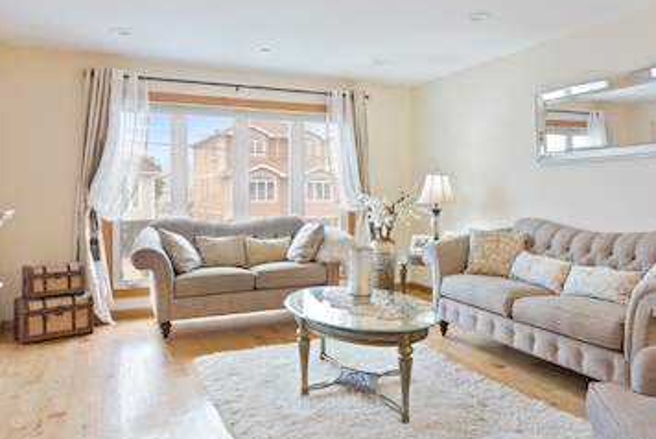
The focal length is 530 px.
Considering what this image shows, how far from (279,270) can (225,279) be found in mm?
467

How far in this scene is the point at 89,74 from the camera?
16.7 feet

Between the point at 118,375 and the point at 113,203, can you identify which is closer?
the point at 118,375

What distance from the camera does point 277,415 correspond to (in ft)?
9.33

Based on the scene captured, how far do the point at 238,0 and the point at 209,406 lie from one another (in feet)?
8.32

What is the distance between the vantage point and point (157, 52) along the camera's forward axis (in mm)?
5021

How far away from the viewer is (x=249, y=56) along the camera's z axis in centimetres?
505

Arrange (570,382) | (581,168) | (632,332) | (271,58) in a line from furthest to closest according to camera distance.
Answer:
(271,58)
(581,168)
(570,382)
(632,332)

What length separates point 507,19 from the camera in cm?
383

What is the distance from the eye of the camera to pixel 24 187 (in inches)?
198

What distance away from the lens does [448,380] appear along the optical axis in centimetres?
324

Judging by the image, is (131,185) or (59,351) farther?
(131,185)

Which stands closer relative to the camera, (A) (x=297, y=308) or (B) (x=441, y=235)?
(A) (x=297, y=308)

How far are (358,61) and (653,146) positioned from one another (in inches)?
111

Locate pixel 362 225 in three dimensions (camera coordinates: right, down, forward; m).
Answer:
(0.42, 0.07, 6.15)

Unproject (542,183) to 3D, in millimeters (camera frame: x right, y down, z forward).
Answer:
(1887, -315, 4486)

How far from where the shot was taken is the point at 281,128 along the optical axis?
6002 mm

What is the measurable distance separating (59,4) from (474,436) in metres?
3.75

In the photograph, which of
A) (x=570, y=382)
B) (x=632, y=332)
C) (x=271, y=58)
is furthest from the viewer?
(x=271, y=58)

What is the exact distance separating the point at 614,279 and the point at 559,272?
0.46 metres

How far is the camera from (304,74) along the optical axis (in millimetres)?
5806

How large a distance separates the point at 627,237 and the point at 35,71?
5111 millimetres

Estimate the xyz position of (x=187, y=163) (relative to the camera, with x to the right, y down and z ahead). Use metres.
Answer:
(-1.41, -0.58, 5.62)
